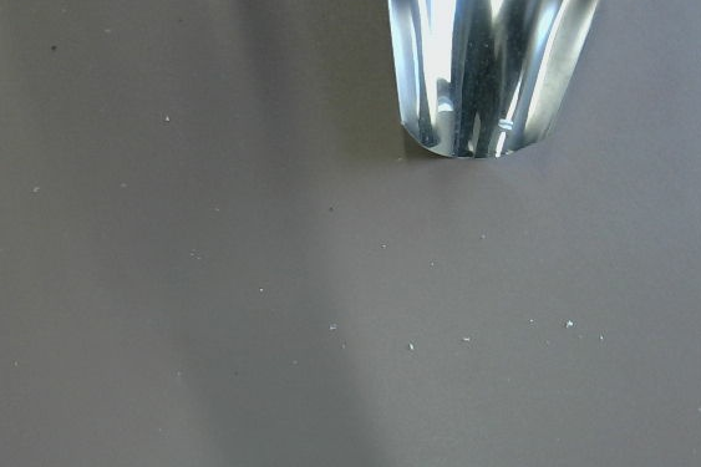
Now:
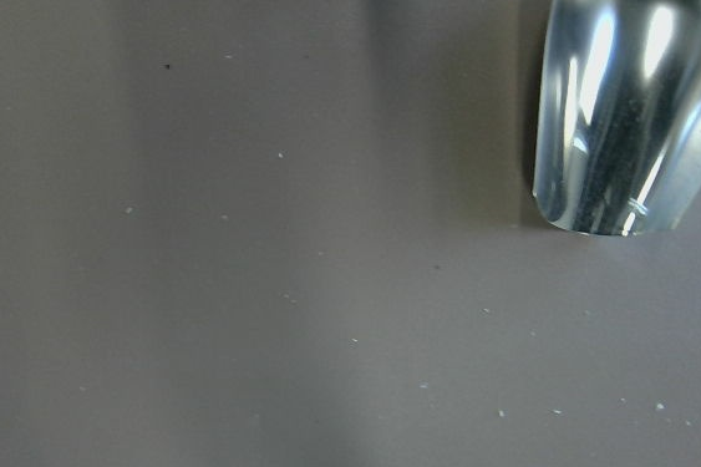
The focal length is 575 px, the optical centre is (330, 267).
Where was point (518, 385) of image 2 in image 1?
[425, 317]
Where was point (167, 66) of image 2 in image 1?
[53, 48]
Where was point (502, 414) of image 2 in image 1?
[412, 347]
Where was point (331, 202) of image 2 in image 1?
[221, 157]
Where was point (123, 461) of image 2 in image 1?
[64, 429]
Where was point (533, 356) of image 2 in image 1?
[436, 287]
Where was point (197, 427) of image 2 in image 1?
[126, 390]
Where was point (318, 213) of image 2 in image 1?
[210, 170]
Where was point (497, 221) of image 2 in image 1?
[382, 156]
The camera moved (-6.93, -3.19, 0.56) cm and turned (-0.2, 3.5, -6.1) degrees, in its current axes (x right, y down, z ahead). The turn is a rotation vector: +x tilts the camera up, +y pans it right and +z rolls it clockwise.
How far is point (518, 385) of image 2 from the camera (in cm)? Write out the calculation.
Match in image 1: (425, 317)
Lens distortion: small
Corrected for the turn = (425, 317) rotated by (0.2, -3.5, 6.1) degrees = (384, 322)
Disparity in x = 384 - 518 = -134 px
Pixels from centre = 384 - 330 = 54 px
Depth = (focal length * move right - pixels from centre * move ahead) / disparity = (575 * (-6.93) - 54 * 0.56) / (-134) = (-3984.75 - 30.24) / (-134) = -4014.99 / (-134) = 30.0 cm
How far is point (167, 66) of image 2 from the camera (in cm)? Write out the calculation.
Match in image 1: (53, 48)
Lens distortion: small
Corrected for the turn = (53, 48) rotated by (0.2, -3.5, 6.1) degrees = (34, 8)
Disparity in x = 34 - 167 = -133 px
Pixels from centre = 34 - 330 = -296 px
Depth = (focal length * move right - pixels from centre * move ahead) / disparity = (575 * (-6.93) - (-296) * 0.56) / (-133) = (-3984.75 - (-165.76)) / (-133) = -3818.99 / (-133) = 28.7 cm
